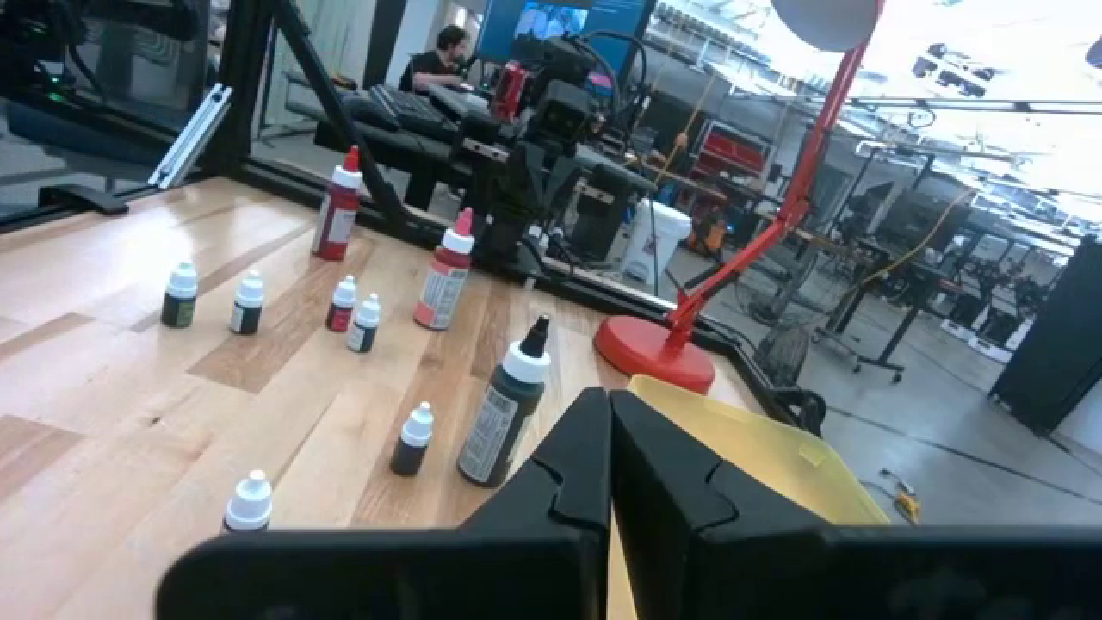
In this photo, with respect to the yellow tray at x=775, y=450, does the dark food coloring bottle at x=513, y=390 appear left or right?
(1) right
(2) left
(2)

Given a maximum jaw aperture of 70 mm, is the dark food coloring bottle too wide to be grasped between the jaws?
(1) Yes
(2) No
(2)

